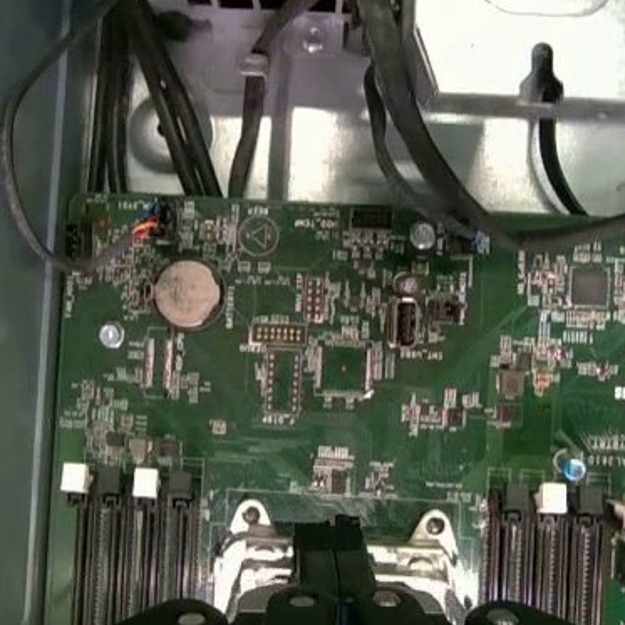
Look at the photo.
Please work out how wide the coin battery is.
About 0.020 metres
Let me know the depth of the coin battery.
About 0.200 metres
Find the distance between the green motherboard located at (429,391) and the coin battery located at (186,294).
About 0.079 metres
